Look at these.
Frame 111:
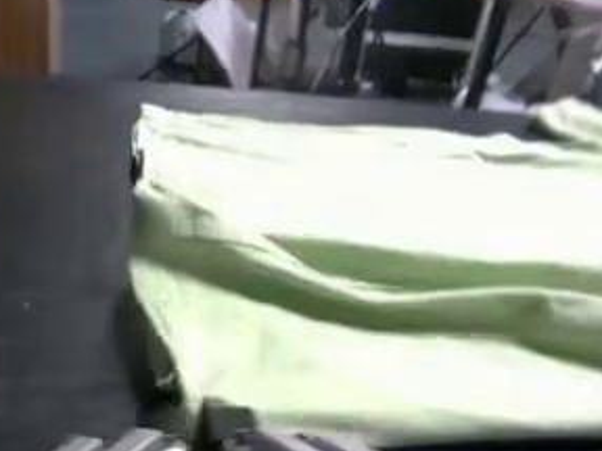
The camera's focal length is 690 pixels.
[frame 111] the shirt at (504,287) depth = 33.2cm
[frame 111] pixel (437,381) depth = 26.3cm
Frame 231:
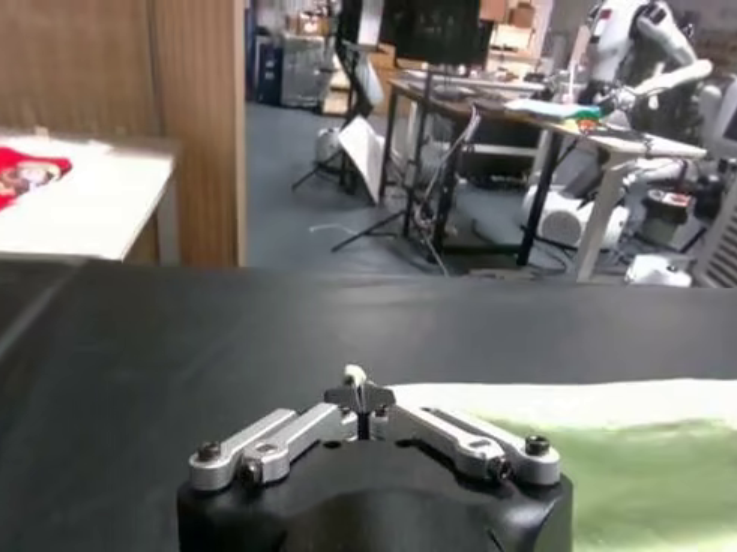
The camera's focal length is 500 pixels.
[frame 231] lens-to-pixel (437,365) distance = 43.3cm
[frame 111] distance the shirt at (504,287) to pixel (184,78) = 349.7cm
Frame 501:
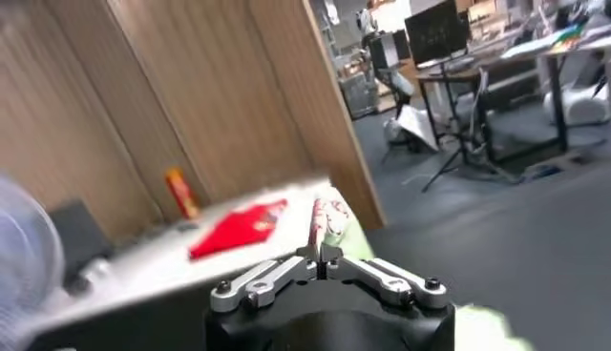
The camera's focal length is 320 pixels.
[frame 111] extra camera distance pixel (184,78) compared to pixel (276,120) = 312.1cm
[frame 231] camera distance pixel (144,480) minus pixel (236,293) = -20.2cm
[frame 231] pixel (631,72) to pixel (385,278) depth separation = 209.4cm
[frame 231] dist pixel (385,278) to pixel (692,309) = 36.2cm
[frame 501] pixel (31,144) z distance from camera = 133.2cm
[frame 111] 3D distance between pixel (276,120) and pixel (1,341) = 33.3cm
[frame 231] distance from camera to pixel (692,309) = 59.3cm
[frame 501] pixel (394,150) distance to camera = 369.4cm
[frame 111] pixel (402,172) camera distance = 45.3cm
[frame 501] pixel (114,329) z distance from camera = 67.4cm
